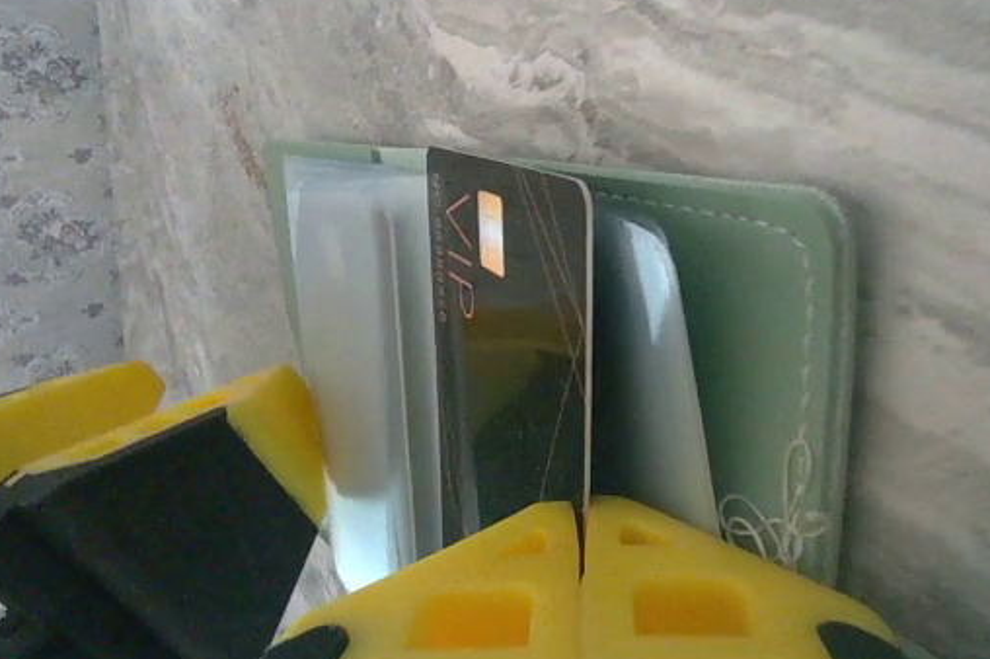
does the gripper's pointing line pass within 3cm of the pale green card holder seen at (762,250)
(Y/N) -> N
